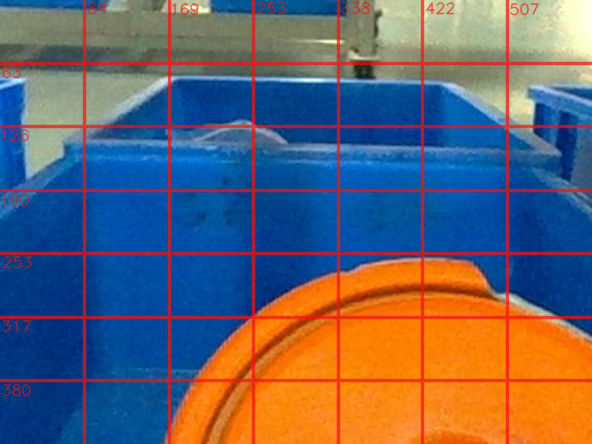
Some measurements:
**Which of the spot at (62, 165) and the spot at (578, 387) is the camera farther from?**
spot at (62, 165)

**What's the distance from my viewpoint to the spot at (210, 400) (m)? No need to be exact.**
0.07

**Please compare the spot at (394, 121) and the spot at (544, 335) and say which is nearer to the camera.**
spot at (544, 335)

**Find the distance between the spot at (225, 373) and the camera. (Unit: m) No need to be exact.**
0.07

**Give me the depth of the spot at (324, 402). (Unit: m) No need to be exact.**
0.06

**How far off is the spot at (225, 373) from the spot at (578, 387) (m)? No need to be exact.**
0.03

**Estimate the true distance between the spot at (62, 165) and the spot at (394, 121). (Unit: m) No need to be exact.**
0.56

